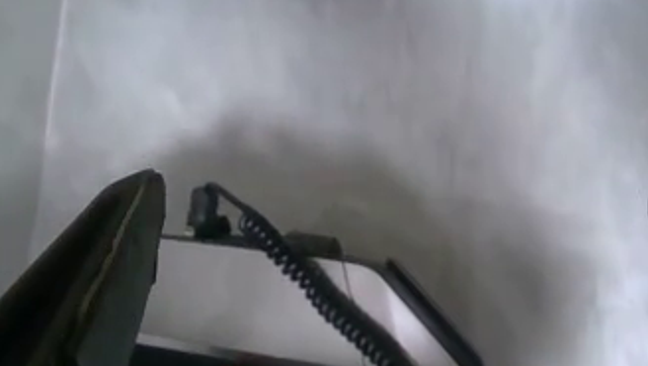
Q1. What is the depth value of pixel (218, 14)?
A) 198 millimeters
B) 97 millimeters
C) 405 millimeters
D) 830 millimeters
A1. D

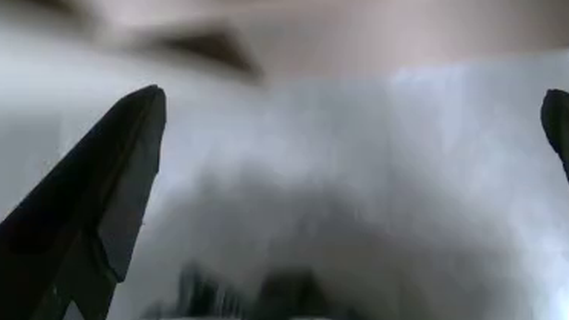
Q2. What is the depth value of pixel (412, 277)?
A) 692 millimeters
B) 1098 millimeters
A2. A

